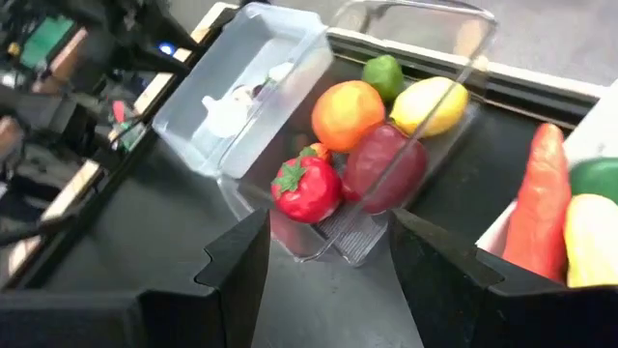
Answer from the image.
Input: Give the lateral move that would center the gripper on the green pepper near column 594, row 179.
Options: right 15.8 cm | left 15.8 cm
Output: right 15.8 cm
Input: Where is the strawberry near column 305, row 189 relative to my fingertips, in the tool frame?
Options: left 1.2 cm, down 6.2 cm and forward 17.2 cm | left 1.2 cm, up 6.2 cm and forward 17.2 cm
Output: left 1.2 cm, down 6.2 cm and forward 17.2 cm
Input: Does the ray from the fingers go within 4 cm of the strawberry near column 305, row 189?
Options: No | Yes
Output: No
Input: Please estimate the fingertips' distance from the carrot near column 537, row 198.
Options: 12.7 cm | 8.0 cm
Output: 12.7 cm
